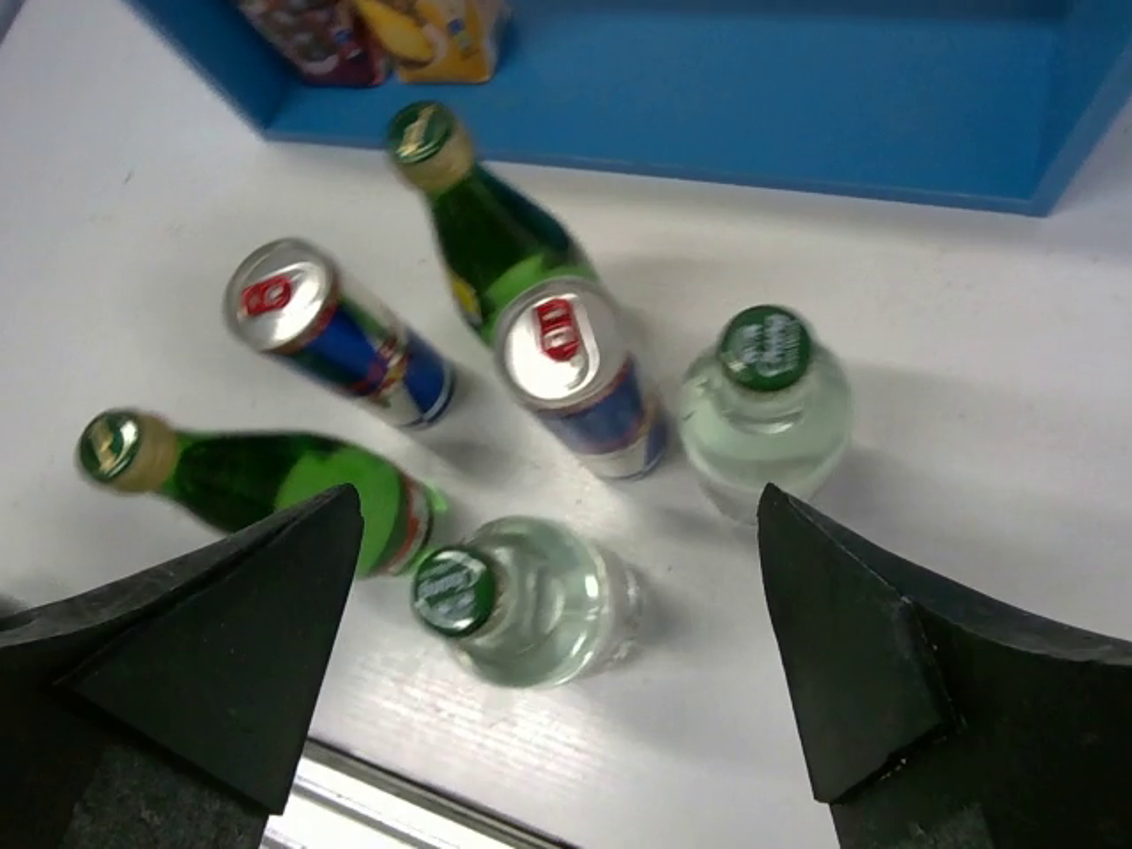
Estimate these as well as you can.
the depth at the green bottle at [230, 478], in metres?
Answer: 0.26 m.
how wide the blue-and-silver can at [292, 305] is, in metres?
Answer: 0.04 m.
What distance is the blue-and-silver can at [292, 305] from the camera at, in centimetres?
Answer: 29 cm.
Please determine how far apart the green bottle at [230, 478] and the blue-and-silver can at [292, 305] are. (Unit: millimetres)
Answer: 77 mm.
